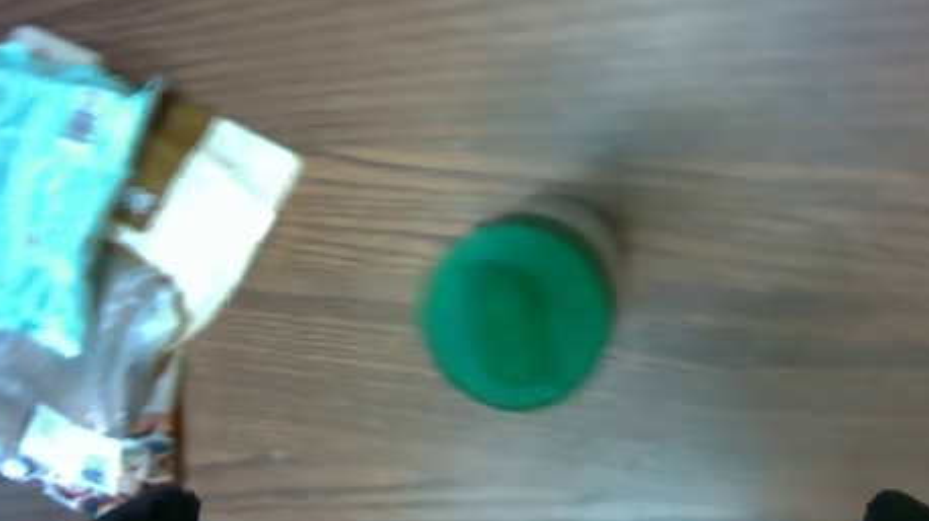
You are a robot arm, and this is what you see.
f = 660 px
Is the green lid more than 6 inches wide, edge to edge?
=> No
Find the distance between the green lid and the camera. Round it.
=> 9 inches
